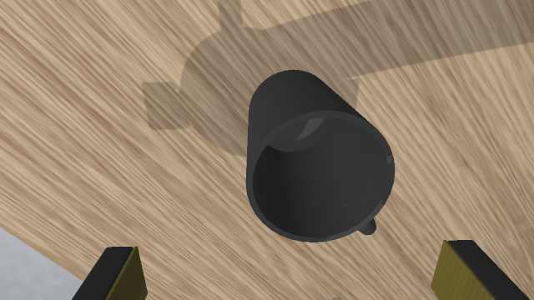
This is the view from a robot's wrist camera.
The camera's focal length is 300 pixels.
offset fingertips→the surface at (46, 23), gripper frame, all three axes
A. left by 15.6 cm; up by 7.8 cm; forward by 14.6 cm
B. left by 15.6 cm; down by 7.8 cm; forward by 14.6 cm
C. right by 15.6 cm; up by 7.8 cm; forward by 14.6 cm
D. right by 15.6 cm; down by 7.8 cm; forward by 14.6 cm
A
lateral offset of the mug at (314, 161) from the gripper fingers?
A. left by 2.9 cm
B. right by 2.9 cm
B
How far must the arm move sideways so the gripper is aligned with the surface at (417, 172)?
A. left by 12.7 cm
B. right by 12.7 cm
B
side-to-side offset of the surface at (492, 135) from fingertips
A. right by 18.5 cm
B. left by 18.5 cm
A
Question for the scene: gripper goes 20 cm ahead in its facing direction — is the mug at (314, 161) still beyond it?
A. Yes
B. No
B
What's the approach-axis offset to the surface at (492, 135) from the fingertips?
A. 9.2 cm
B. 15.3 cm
B
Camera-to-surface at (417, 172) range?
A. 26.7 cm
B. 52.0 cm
A
